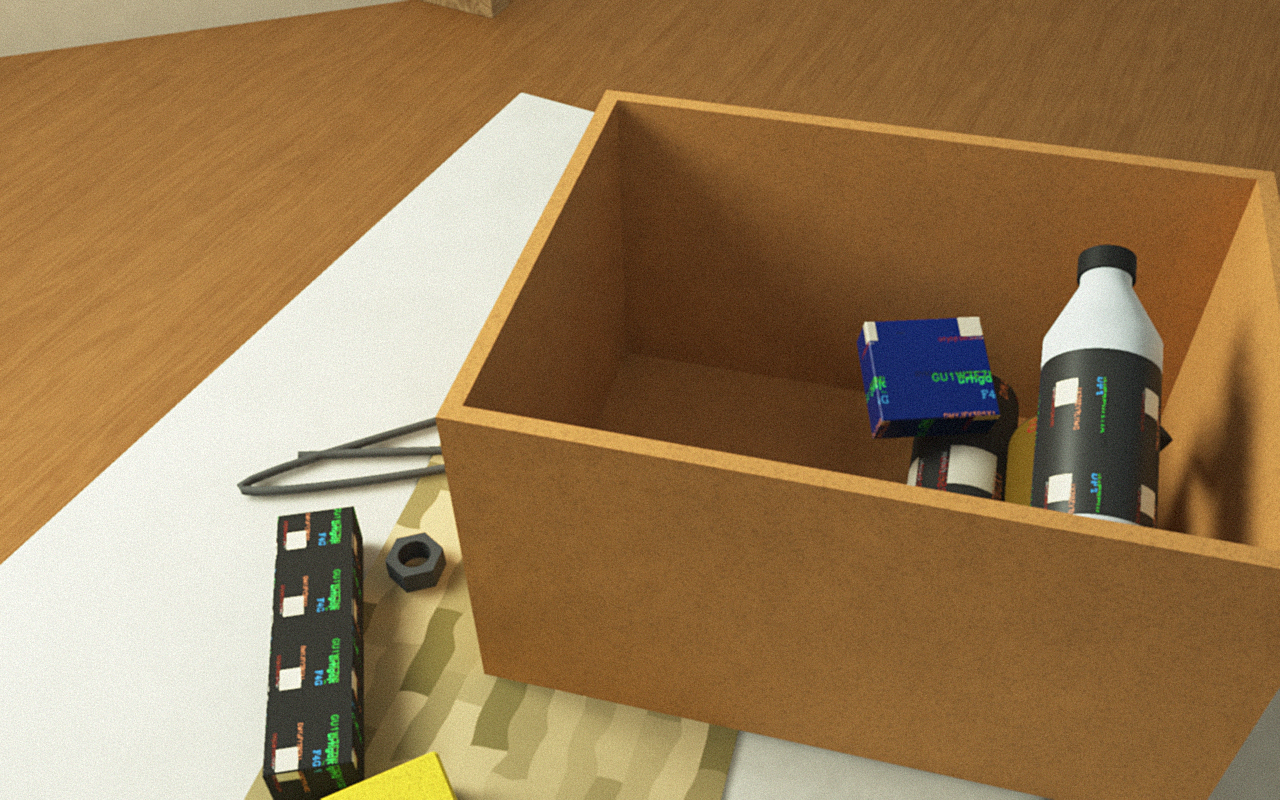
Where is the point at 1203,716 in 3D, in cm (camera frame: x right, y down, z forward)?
(27.0, 15.2, 59.0)

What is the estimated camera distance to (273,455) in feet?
2.847

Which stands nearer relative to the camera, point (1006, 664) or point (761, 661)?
point (1006, 664)

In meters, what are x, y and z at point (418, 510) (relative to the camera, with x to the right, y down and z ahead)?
(-0.149, 0.074, 0.827)

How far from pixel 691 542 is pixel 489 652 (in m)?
0.182

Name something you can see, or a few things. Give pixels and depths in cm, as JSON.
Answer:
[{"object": "bottle", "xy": [1100, 399], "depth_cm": 60.1}]

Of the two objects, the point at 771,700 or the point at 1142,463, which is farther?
the point at 771,700

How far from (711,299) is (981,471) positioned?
0.229 metres

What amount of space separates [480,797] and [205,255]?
1.848m

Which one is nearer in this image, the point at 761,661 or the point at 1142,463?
the point at 1142,463

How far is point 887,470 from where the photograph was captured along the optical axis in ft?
2.760

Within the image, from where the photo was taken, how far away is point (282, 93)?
2713mm

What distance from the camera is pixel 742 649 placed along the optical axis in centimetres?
64.9

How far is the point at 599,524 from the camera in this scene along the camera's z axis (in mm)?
606

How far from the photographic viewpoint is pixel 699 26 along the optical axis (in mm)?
2896

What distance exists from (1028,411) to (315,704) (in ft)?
1.695

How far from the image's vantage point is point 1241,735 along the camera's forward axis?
23.34 inches

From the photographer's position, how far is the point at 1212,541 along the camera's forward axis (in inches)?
20.49
